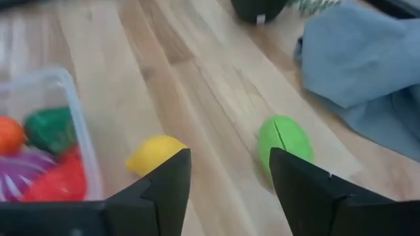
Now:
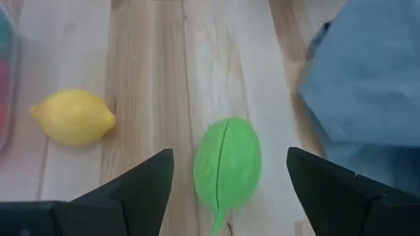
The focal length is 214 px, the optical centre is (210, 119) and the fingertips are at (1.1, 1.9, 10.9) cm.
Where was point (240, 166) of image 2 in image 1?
[297, 148]
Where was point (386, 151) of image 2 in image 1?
[384, 104]
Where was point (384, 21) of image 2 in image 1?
[338, 26]
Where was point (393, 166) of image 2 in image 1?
[396, 114]
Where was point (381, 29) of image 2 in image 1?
[339, 31]
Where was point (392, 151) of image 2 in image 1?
[387, 102]
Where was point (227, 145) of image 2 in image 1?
[283, 136]
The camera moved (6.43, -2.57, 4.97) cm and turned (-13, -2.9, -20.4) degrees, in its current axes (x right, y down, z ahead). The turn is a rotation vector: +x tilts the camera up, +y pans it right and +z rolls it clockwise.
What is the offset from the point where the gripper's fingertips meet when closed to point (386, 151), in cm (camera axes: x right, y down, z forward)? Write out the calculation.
In image 1: (384, 104)
Lens distortion: small
With the camera's turn undone = (384, 104) rotated by (13, 2.9, 20.4) degrees = (407, 121)
Shift in y = 121 − 151 = -30 px
Pixels from centre = 121 − 119 = 2 px
Depth = (focal length × move down − pixels from centre × move ahead) / shift = (214 × (-2.57) − 2 × 4.97) / (-30) = (-549.98 − 9.94) / (-30) = -559.92 / (-30) = 18.7 cm
Right of the camera ≈ 15.6 cm
Down from the camera ≈ 2.8 cm
Offset = (right, down, depth) − fingertips = (15.6, 2.8, 18.7) − (1.1, 1.9, 10.9) = (14.5, 0.9, 7.8) cm
Between the fingers? no
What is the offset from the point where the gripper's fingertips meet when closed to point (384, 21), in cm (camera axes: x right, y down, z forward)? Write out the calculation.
In image 1: (338, 26)
Lens distortion: small, but there's too little parallax to triangulate reliably
Depth by eye ≈ 18.3 cm
Right of the camera ≈ 15.1 cm
Down from the camera ≈ -8.6 cm
Offset = (right, down, depth) − fingertips = (15.1, -8.6, 18.3) − (1.1, 1.9, 10.9) = (14.0, -10.5, 7.4) cm
Between the fingers? no
